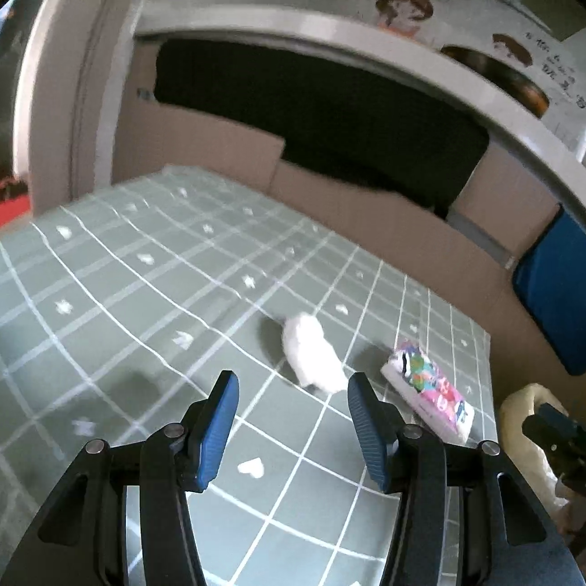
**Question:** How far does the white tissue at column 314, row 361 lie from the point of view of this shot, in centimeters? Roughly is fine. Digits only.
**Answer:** 20

